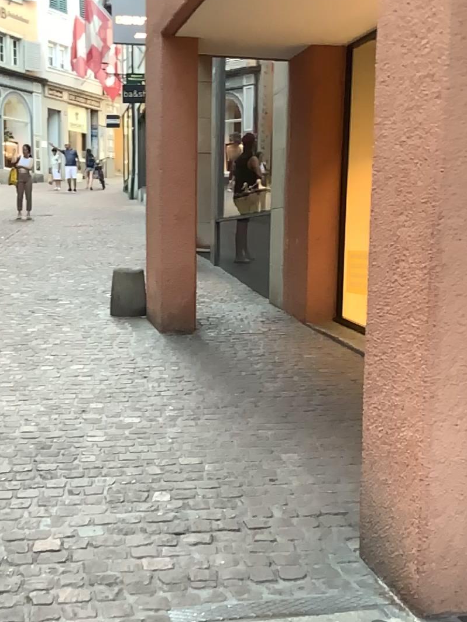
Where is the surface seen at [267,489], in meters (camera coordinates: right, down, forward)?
(0.14, 0.74, 3.84)

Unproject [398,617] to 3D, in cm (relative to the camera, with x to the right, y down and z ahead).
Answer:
(50, 93, 281)

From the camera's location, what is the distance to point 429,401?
111 inches

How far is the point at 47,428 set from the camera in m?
4.64

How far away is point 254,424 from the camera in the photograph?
15.5 ft

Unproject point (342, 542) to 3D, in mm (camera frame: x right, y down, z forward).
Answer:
(394, 840, 3359)

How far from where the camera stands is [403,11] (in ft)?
9.19

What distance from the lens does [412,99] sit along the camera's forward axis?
9.17 feet

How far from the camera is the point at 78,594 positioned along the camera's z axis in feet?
9.47

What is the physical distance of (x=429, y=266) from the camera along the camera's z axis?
281 cm

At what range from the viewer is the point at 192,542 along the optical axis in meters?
3.32

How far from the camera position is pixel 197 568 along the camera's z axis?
311 centimetres
